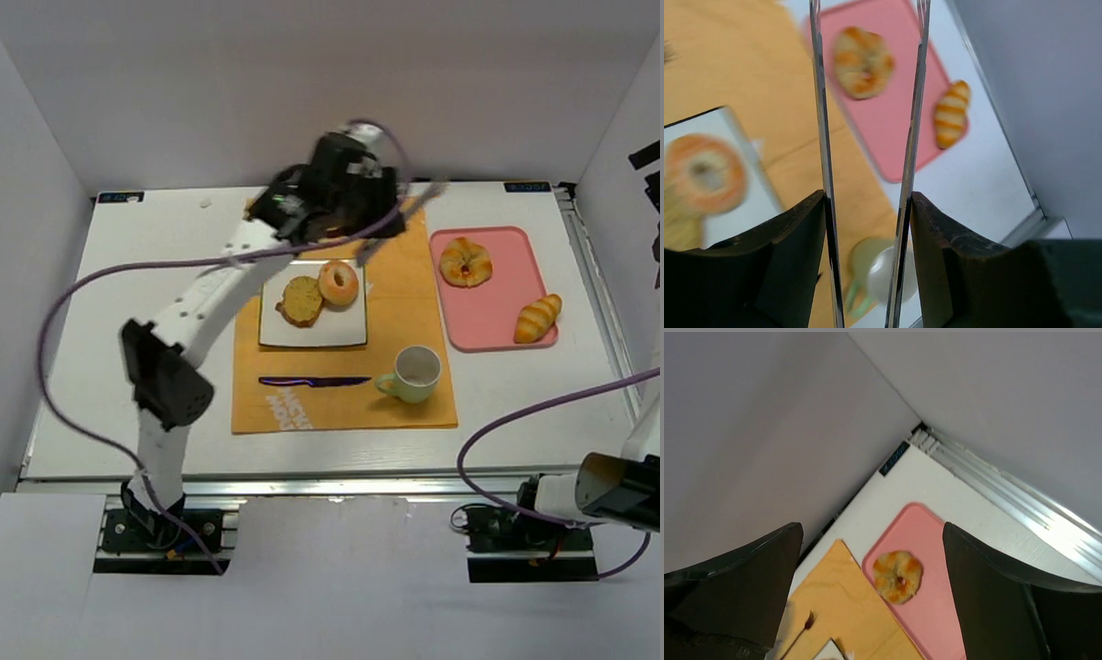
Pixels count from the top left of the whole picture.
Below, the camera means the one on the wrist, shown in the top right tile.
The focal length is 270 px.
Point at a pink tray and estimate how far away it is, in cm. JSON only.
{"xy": [890, 136], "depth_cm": 47.1}
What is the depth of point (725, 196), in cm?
31.7
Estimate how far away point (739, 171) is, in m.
0.33
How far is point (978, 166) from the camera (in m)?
0.55
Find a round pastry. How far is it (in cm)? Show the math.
Location: (863, 61)
Edge pixels: (863, 30), (863, 99)
Size in the image = 99 - 30 = 69 px
Real size ≈ 10.4 cm
Depth = focal length × real size / size in the image = 270 × 10.4 / 69 = 40.7 cm
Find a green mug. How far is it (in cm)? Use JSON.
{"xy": [876, 273], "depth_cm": 34.2}
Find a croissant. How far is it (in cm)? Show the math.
Location: (951, 114)
Edge pixels: (946, 148), (956, 81)
Size in the image = √((956 - 946)² + (148 - 81)²) = 68 px
Real size ≈ 12.8 cm
Depth = focal length × real size / size in the image = 270 × 12.8 / 68 = 50.8 cm
